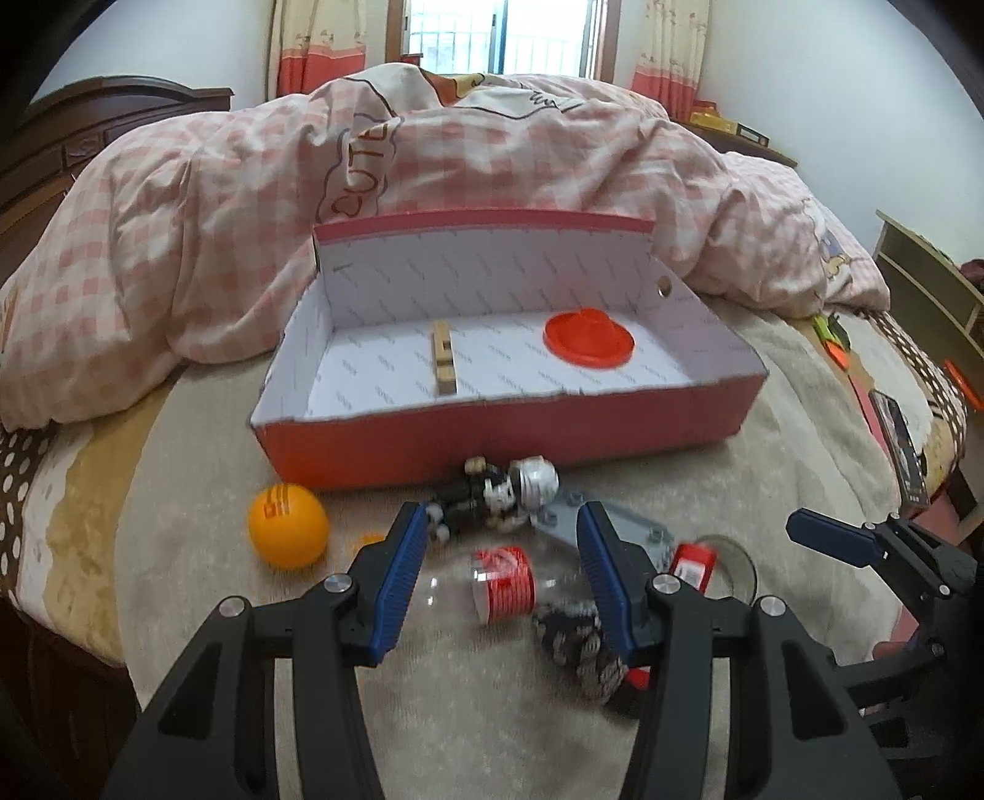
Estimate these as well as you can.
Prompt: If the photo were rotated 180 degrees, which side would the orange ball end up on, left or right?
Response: right

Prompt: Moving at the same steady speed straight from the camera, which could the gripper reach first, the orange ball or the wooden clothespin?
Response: the orange ball

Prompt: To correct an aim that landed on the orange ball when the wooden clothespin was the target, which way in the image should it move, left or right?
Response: right

